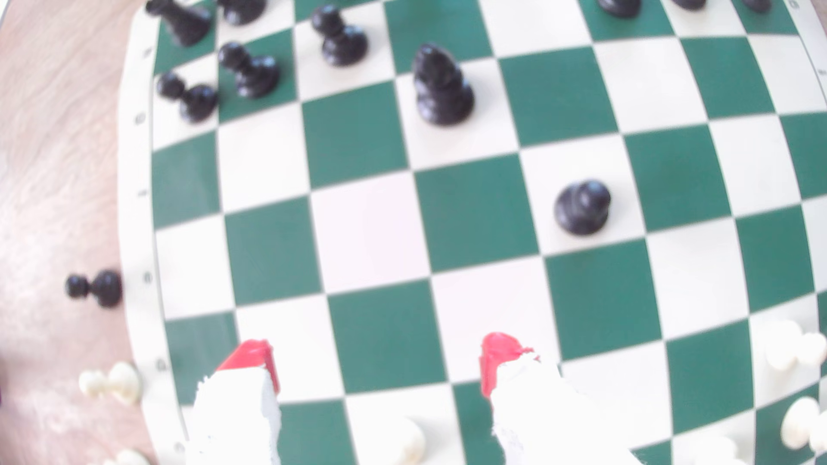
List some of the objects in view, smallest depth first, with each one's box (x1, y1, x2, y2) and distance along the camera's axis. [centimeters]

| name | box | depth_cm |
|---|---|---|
| white chess piece | [780, 397, 827, 453] | 13.9 |
| white chess piece | [765, 320, 827, 371] | 14.6 |
| black chess piece | [555, 180, 611, 236] | 14.8 |
| black chess piece | [413, 43, 475, 126] | 16.7 |
| green white chessboard | [119, 0, 827, 465] | 17.0 |
| black chess piece | [311, 5, 368, 66] | 18.1 |
| white chess piece | [78, 362, 142, 405] | 18.1 |
| black chess piece | [218, 42, 280, 99] | 18.5 |
| black chess piece | [65, 270, 122, 308] | 18.8 |
| black chess piece | [156, 71, 218, 124] | 18.9 |

